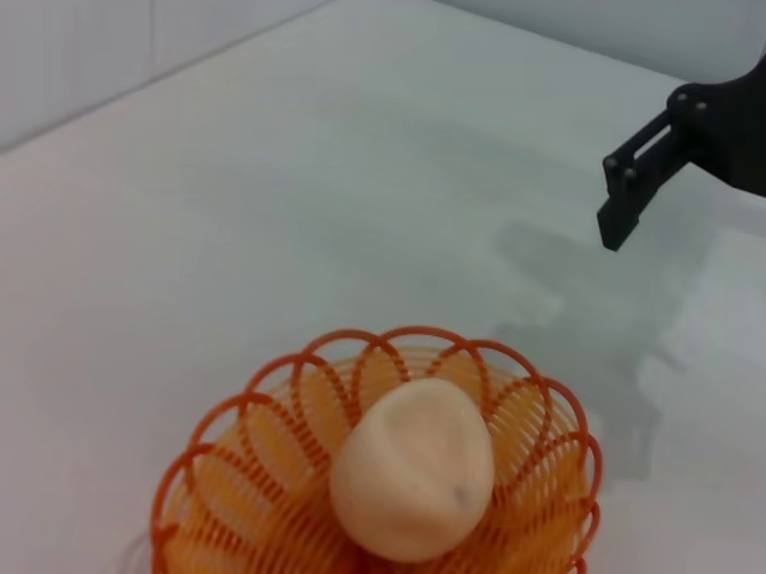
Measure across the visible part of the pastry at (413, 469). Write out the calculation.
Real size ≈ 5.2 cm
Opposite edges: (356, 426), (480, 519)
Size in the image = sqrt((480 - 356)^2 + (519 - 426)^2) = 155 px
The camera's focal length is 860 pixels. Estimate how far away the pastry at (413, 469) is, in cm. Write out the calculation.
Depth = focal length * real size / size in the image = 860 * 5.2 / 155 = 28.9 cm
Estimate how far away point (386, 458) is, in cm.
28.0
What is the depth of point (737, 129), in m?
0.353
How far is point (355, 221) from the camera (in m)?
0.518
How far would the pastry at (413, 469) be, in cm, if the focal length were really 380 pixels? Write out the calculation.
Depth = focal length * real size / size in the image = 380 * 5.2 / 155 = 12.7 cm
